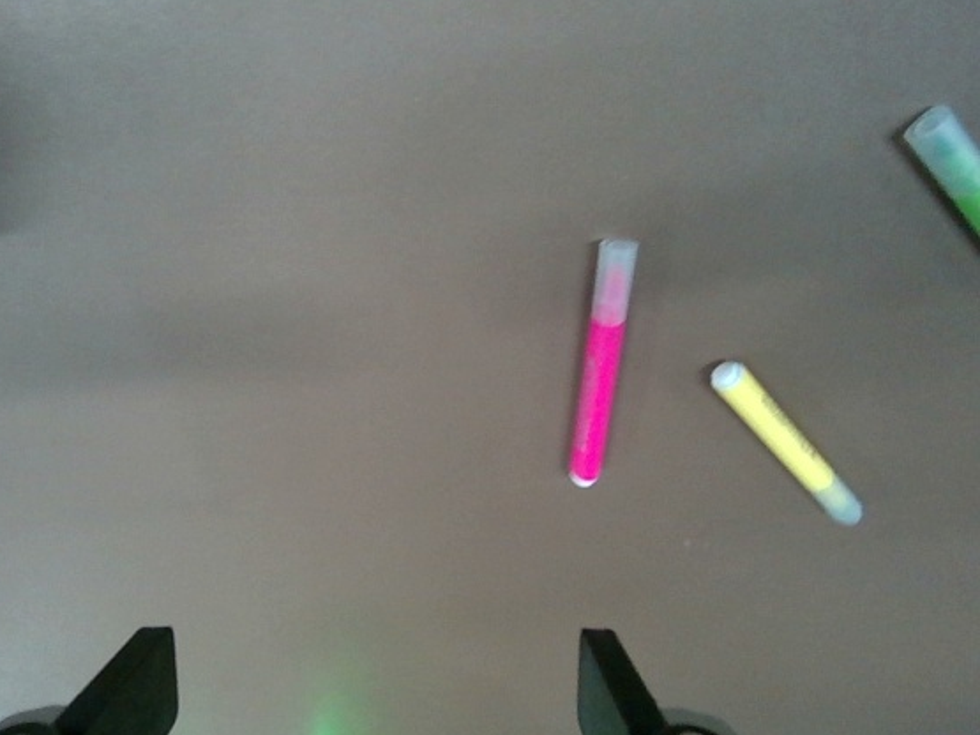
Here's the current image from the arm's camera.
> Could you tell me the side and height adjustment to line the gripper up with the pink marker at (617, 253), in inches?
3.7 to the right and 4.6 up
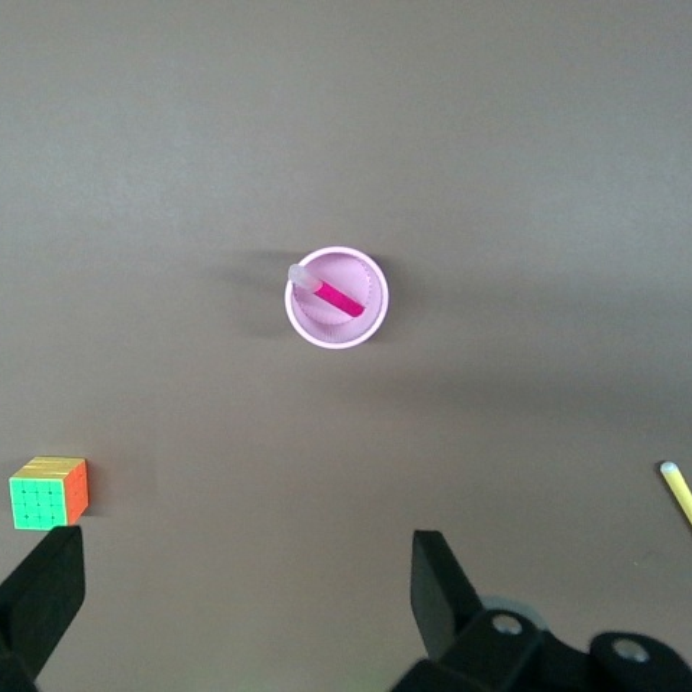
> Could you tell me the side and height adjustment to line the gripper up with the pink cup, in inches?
2.8 to the right and 4.4 up
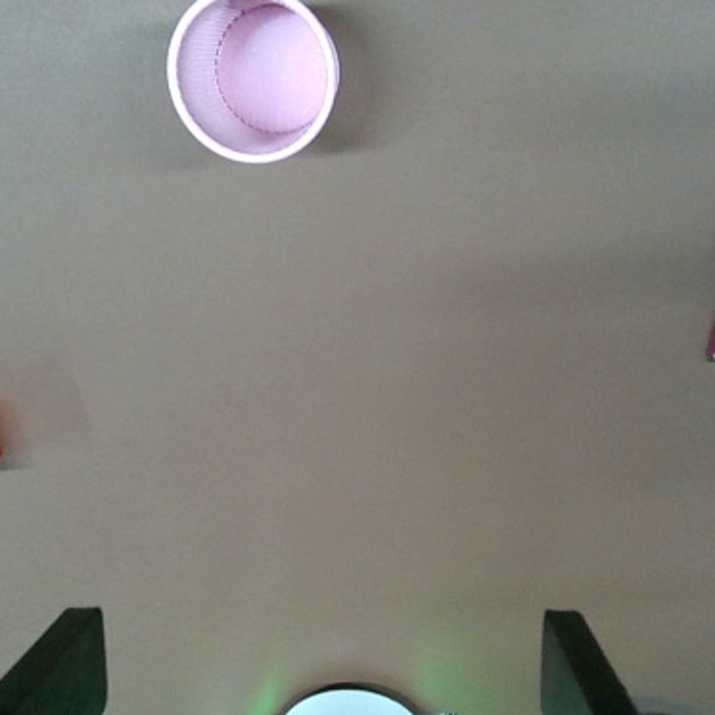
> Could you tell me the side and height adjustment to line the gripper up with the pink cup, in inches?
2.6 to the left and 9.4 up
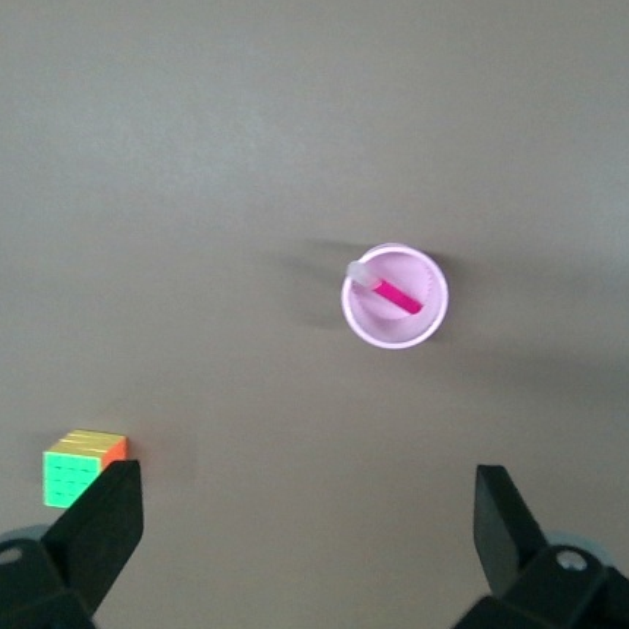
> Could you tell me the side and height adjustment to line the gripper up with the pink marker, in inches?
1.0 to the right and 1.7 up
